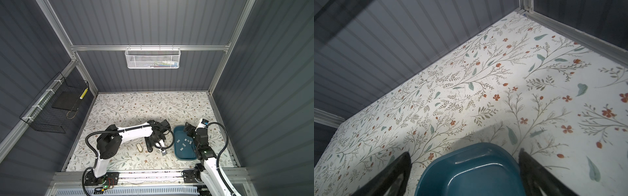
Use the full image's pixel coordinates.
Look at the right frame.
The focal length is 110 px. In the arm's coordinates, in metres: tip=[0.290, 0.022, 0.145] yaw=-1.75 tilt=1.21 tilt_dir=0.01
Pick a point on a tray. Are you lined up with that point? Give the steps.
Tray: pixel (467, 171)
Where the gripper would land if lowered vertically: (498, 175)
Offset right in the picture ≈ -0.059 m
Offset up in the picture ≈ 0.010 m
Picture right, in the arm's axes = (cos(yaw), sin(yaw)) = (cos(-1.75), sin(-1.75)) = (-0.178, -0.984)
Picture up, in the arm's axes = (-sin(yaw), cos(yaw)) = (0.984, -0.178)
Move = offset right × picture right + offset up × picture up = -0.059 × (-0.178, -0.984) + 0.010 × (0.984, -0.178) = (0.020, 0.056) m
Target = tip + move = (0.290, 0.022) + (0.020, 0.056) = (0.310, 0.078) m
Length of the move = √(0.020² + 0.056²) = 0.059 m
Lined up (within 0.02 m)? 0.059 ≥ 0.02, so no
